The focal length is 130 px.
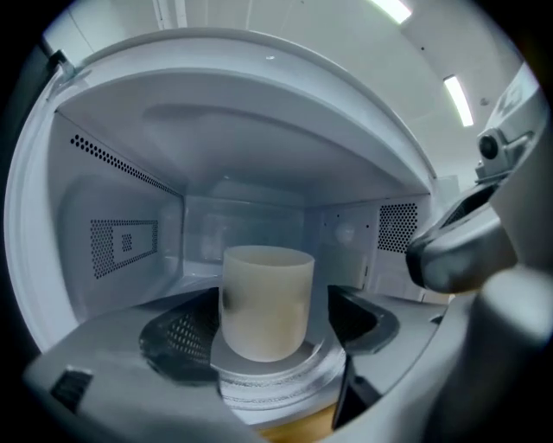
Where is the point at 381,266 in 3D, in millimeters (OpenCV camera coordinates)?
(135, 56, 136)

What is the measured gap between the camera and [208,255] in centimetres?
27.0

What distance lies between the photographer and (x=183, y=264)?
24.6 centimetres

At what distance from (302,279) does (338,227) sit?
15.5 centimetres

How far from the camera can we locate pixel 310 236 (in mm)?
295

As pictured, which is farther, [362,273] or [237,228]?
[237,228]

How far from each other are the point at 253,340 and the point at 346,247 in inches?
7.15

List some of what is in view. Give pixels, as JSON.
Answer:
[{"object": "turntable", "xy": [270, 382]}]

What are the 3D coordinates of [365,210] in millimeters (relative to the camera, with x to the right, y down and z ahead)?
(129, -17, 166)

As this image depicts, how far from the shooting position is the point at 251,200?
10.57 inches

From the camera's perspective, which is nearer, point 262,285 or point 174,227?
point 262,285

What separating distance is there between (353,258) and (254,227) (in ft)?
0.686

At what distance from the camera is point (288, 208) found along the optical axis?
1.009 feet

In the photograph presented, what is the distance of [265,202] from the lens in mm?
281

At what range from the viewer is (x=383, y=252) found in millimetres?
136

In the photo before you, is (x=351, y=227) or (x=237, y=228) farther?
(x=237, y=228)

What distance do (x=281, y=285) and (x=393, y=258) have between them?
14.2cm

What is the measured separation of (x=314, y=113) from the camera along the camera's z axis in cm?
4.4
